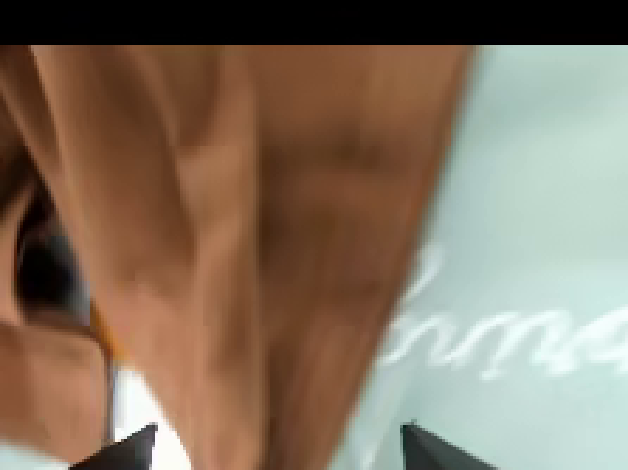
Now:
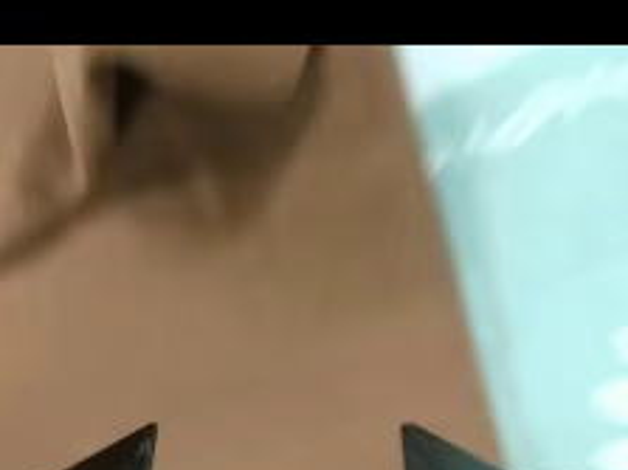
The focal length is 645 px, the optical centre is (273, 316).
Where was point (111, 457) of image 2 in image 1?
on the gripper
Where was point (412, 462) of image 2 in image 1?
on the gripper
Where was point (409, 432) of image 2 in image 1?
on the gripper
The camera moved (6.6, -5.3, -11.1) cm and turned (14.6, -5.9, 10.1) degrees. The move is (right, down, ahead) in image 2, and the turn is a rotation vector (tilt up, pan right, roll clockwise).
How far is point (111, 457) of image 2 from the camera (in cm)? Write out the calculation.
Same point in image 1: it moves with the camera, so can't triangulate
Depth ≈ 16.5 cm
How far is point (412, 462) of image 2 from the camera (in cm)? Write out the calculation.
Same point in image 1: it moves with the camera, so can't triangulate
Depth ≈ 18.5 cm
